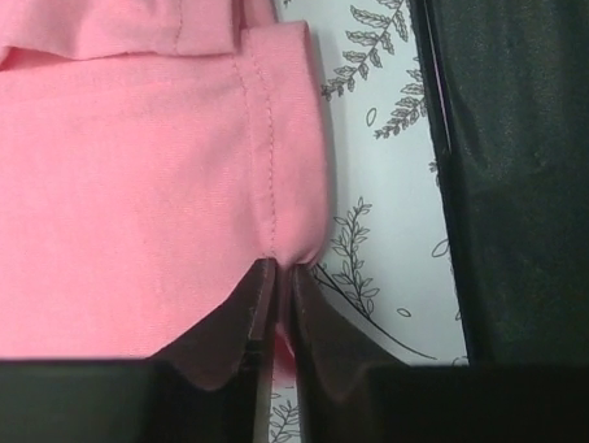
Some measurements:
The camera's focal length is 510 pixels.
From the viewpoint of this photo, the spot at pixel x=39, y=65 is 15 centimeters away.
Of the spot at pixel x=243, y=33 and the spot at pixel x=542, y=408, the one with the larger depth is the spot at pixel x=243, y=33.
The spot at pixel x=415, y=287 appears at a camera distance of 15 centimeters.
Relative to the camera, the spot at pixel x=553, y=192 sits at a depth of 14 centimeters.
